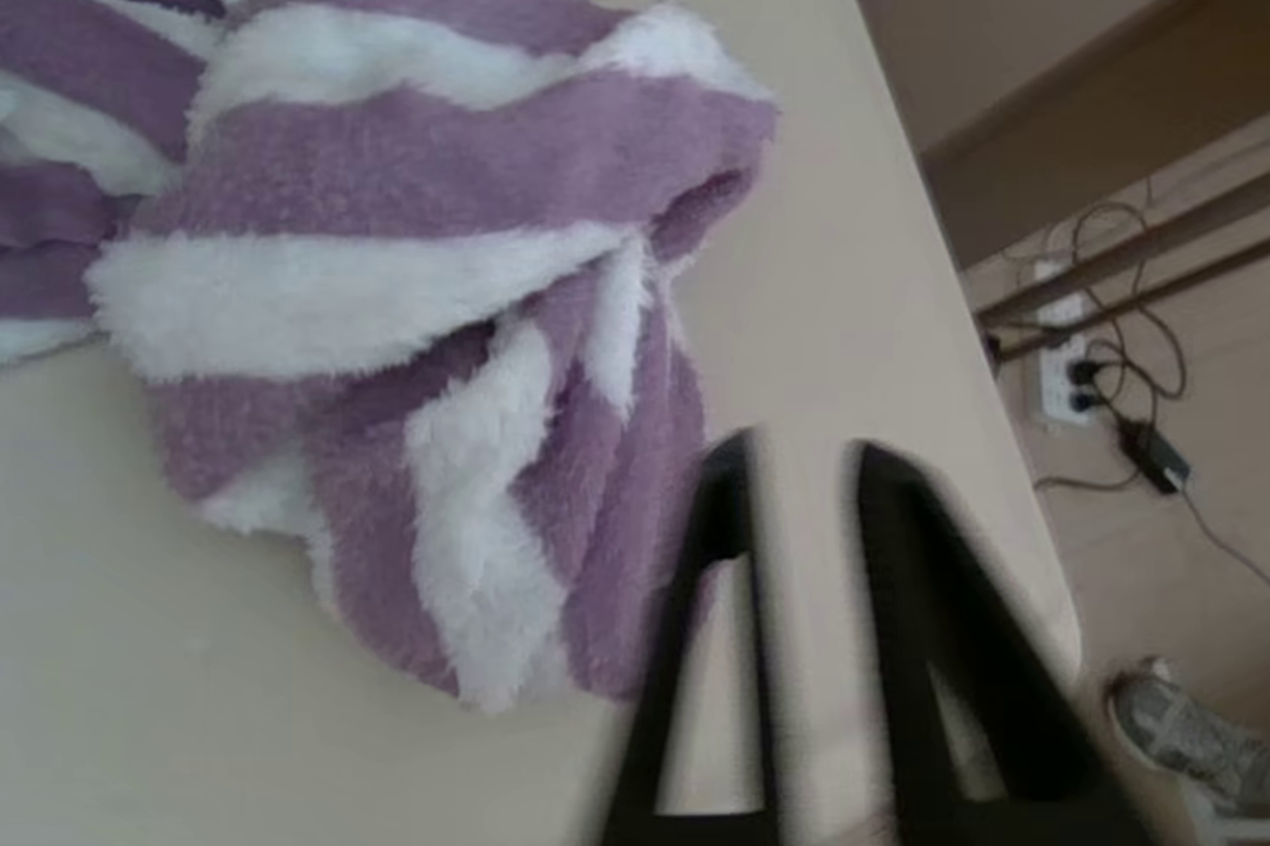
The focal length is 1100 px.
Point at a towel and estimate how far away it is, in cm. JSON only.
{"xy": [383, 291], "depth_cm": 18.2}
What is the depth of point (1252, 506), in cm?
153.9
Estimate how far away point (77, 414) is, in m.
0.222
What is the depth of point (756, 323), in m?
0.307
